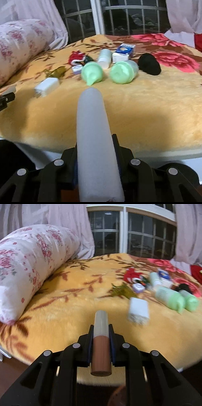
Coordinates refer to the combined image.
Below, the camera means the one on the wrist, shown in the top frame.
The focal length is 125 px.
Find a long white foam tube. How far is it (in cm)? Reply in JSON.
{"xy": [94, 140], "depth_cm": 9.7}
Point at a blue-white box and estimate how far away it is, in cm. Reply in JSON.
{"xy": [124, 50], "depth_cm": 38.0}
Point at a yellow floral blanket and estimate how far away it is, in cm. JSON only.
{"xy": [157, 100], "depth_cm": 17.8}
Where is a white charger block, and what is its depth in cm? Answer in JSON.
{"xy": [47, 87], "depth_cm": 25.4}
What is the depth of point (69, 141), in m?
0.185
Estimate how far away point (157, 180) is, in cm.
6.6
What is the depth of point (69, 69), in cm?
39.5
